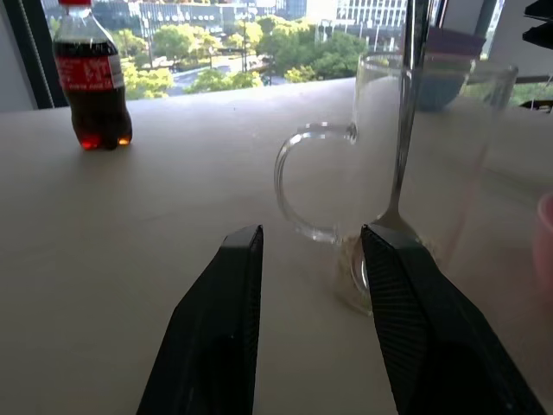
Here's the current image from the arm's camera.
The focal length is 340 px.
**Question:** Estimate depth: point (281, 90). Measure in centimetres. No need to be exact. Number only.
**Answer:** 62

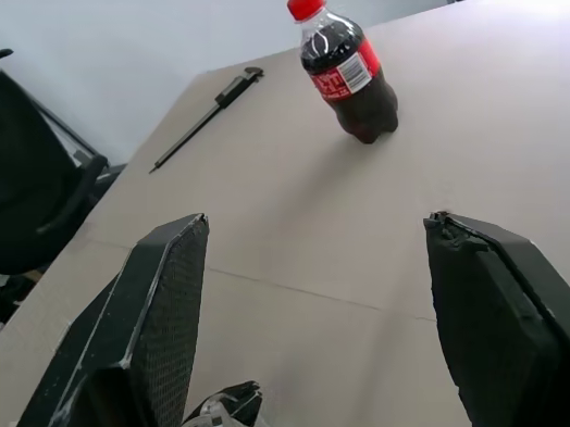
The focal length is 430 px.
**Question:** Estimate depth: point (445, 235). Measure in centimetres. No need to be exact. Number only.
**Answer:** 9

